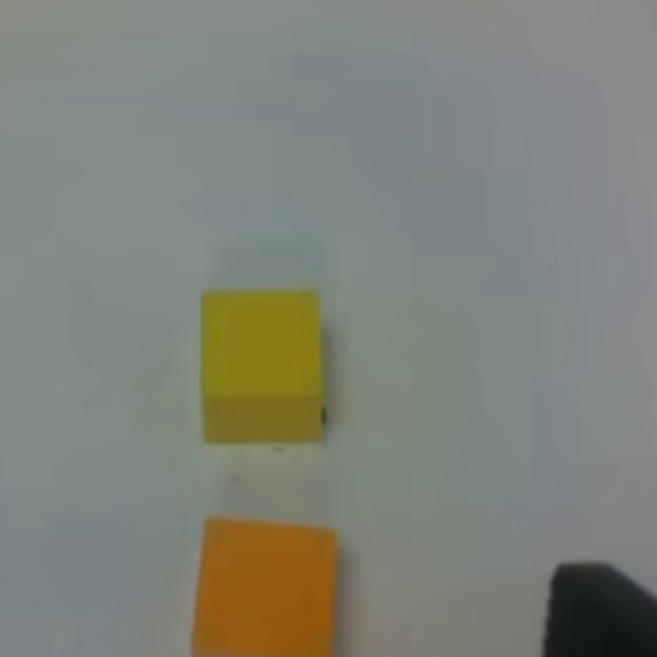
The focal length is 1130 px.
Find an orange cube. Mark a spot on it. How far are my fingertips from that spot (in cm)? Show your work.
Where the fingertips would meet: at (201, 630), depth ~ 12.0 cm
Orange cube: at (267, 573), depth ~ 33.8 cm
Forward = object depth - fingertip depth = 33.8 - 12.0 = 21.8 cm
Right of the fingertips ~ 2.4 cm
Down from the fingertips ~ 3.7 cm
Distance = sqrt(forward**2 + right**2 + down**2) = sqrt(21.8**2 + 2.4**2 + 3.7**2) = 22.2 cm
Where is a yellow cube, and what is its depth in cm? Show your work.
Position in the image: (262, 336)
Opposite edges: (263, 292), (263, 441)
Apparent size = 441 - 292 = 149 px
True size ~ 5.2 cm
Depth = focal length * true size / apparent size = 1130 * 5.2 / 149 = 39.4 cm
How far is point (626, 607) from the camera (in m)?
0.105
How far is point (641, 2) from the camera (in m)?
0.492
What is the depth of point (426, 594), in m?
0.368
